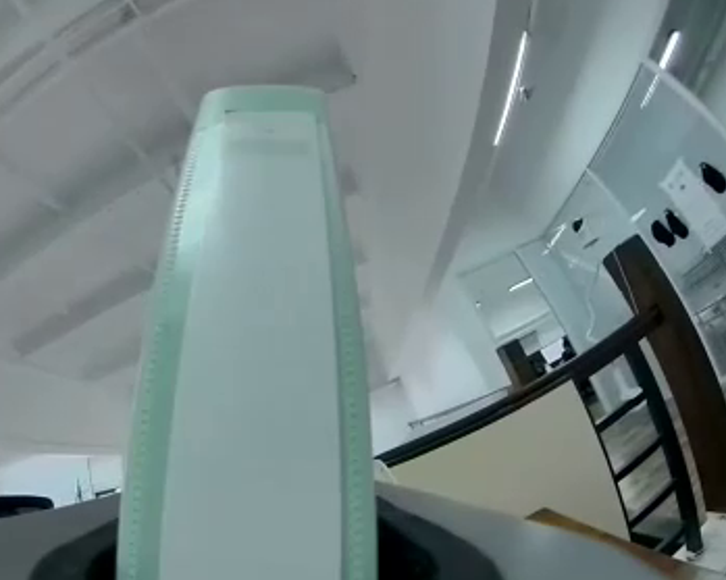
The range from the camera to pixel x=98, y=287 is 2.930 metres.
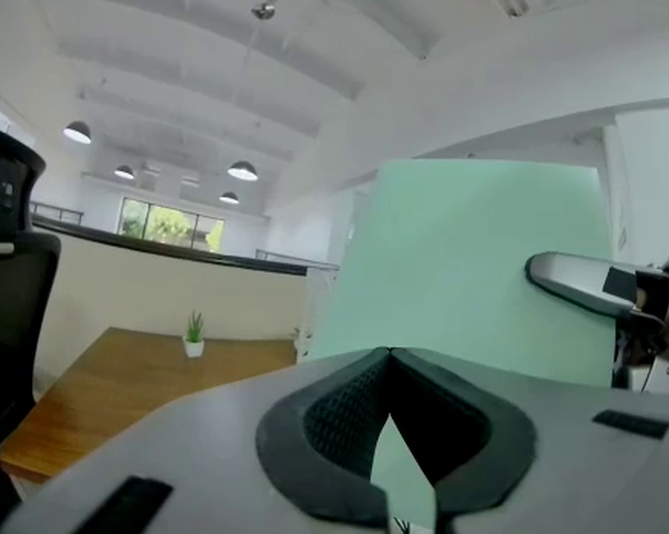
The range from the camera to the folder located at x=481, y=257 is 0.160 metres.
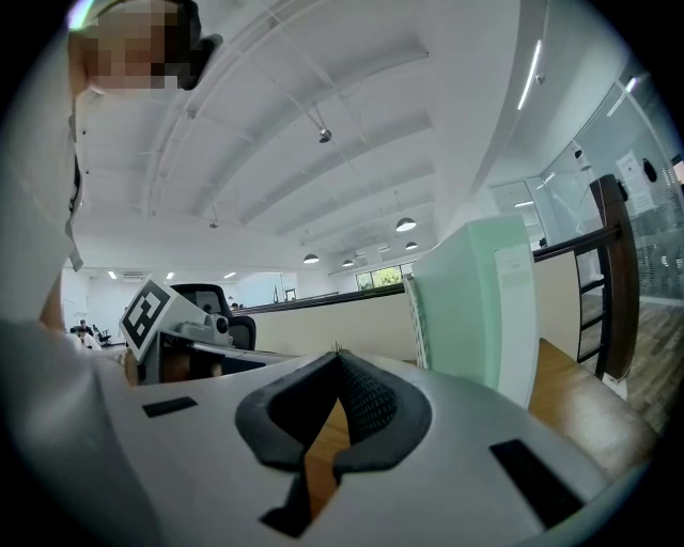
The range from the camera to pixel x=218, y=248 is 4.650 metres.
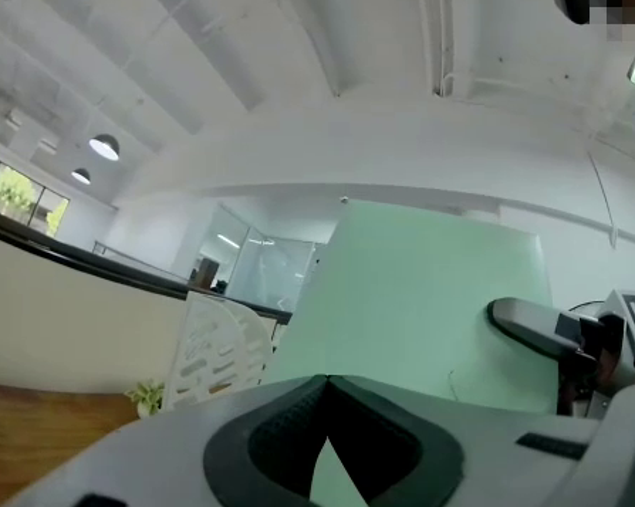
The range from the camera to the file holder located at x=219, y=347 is 0.220 metres.
